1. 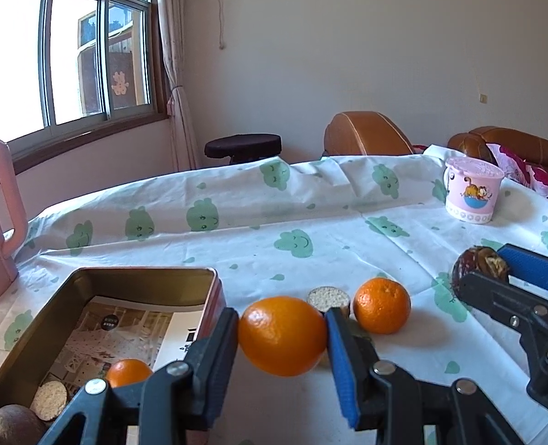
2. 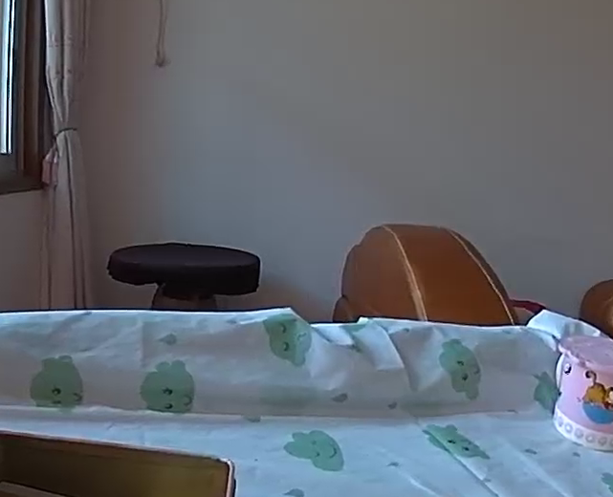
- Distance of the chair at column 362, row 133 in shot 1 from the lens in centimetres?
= 128.5
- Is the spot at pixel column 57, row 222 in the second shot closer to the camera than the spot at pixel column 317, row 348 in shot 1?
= No.
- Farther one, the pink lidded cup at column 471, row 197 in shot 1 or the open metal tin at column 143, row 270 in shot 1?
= pink lidded cup
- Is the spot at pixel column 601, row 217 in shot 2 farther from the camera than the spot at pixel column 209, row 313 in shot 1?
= Yes.
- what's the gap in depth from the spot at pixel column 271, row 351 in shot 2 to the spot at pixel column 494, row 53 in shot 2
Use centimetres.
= 205.4
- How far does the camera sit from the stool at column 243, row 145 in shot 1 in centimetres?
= 195.7
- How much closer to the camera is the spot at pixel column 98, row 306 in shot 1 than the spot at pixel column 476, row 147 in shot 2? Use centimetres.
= 239.4
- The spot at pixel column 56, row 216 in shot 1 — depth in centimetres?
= 33.9
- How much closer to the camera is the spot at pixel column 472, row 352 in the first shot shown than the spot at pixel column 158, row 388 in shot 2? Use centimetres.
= 29.7
